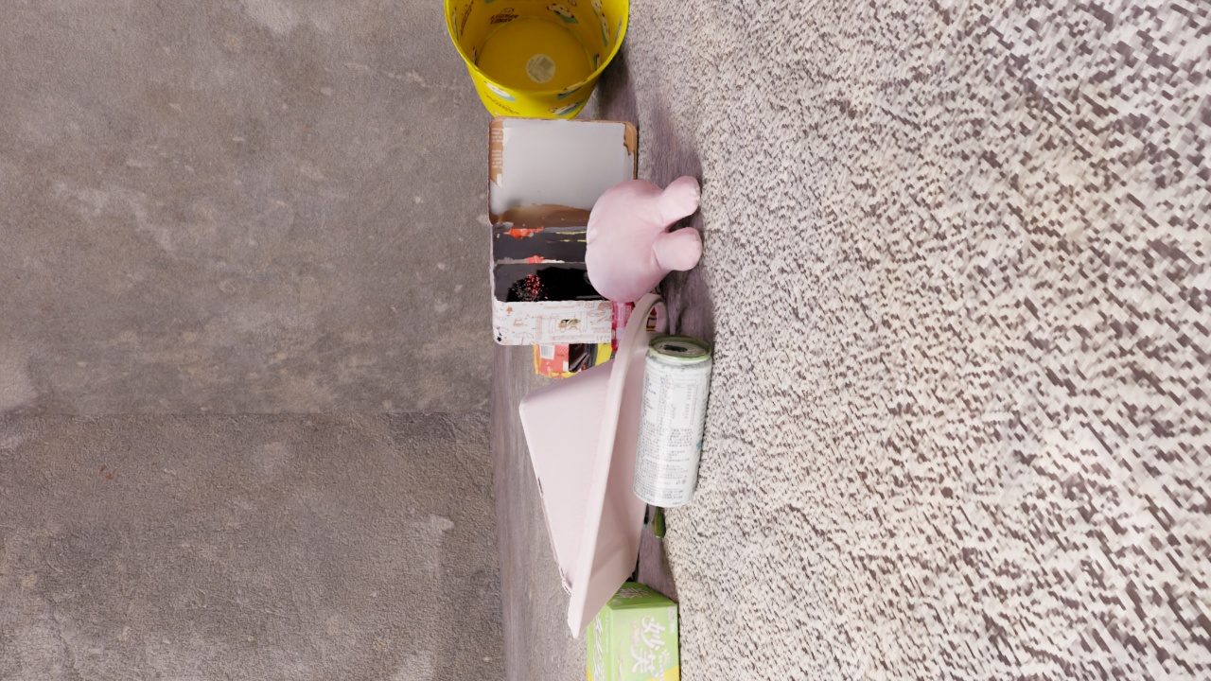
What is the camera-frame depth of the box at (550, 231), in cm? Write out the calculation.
Opposite edges: (562, 119), (562, 343)
Physical size across the line of sight ≈ 26.3 cm
Size in the image = 343 − 119 = 224 px
Focal length ≈ 870 px
Depth = focal length × physical size ÷ size in the image = 870 × 26.3 ÷ 224 = 102.1 cm
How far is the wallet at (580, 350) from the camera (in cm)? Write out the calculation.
Opposite edges: (583, 272), (583, 368)
Physical size across the line of sight ≈ 12.7 cm
Size in the image = 368 − 272 = 96 px
Depth = focal length × physical size ÷ size in the image = 870 × 12.7 ÷ 96 = 115.1 cm
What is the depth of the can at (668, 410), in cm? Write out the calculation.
Opposite edges: (682, 335), (660, 507)
Physical size across the line of sight ≈ 15.3 cm
Size in the image = √((682 − 660)² + (507 − 335)²) = 173 px
Depth = focal length × physical size ÷ size in the image = 870 × 15.3 ÷ 173 = 76.9 cm
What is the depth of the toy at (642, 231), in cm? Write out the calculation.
Opposite edges: (634, 179), (634, 302)
Physical size across the line of sight ≈ 11.8 cm
Size in the image = 302 − 179 = 123 px
Depth = focal length × physical size ÷ size in the image = 870 × 11.8 ÷ 123 = 83.5 cm
